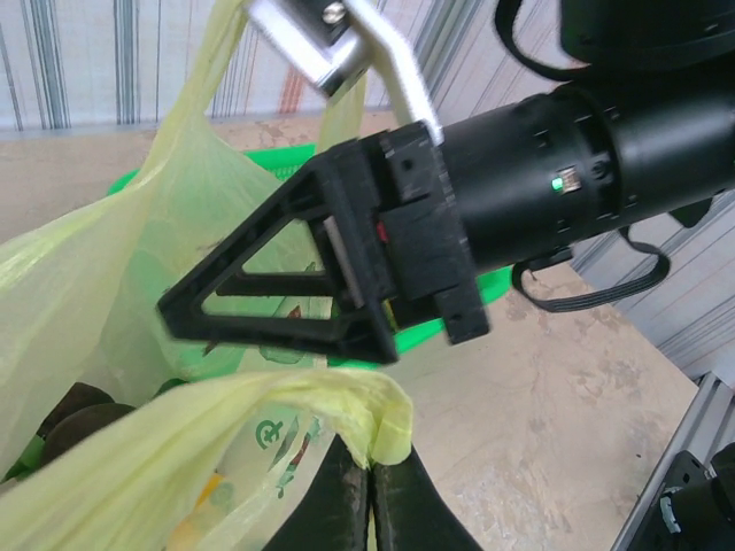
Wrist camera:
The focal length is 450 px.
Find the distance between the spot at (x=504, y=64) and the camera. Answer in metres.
0.794 metres
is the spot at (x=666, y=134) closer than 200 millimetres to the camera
Yes
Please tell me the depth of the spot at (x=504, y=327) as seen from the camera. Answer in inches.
23.0 inches
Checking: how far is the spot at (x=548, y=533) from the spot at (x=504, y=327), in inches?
9.5 inches
